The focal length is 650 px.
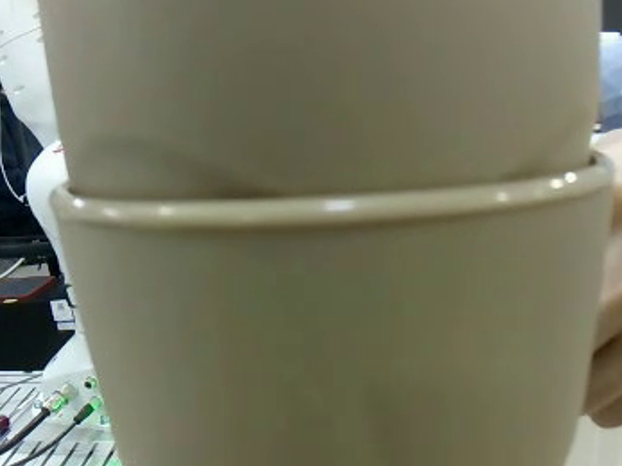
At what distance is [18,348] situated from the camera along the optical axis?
85.41 inches

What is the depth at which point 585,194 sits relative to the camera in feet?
0.209

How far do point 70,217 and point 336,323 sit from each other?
0.031m

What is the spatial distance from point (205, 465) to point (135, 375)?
13mm

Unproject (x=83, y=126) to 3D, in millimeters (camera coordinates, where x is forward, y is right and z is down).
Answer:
(65, -24, -12)

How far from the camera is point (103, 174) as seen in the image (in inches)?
2.55

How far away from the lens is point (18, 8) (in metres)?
0.697

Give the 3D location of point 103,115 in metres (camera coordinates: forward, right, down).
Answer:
(0.063, -0.021, -0.012)

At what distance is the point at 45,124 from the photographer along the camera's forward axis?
777 mm

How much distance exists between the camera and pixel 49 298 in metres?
2.181

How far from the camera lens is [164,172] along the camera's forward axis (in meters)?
0.061

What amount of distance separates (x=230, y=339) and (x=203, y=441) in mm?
14

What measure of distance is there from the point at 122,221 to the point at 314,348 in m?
0.023

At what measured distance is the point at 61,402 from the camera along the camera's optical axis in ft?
2.663

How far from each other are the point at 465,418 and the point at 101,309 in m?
0.042

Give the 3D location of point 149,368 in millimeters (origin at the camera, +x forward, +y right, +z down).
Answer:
(67, -18, 15)

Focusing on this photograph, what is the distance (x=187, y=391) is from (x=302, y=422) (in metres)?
0.013

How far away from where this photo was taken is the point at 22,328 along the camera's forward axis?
84.66 inches
